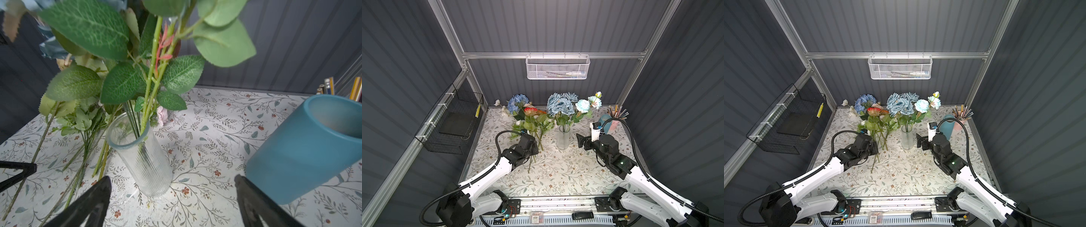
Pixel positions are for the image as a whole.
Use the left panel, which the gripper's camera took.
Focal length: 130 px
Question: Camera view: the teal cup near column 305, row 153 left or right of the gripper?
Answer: right

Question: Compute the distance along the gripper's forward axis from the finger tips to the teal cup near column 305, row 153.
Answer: 6.4 cm

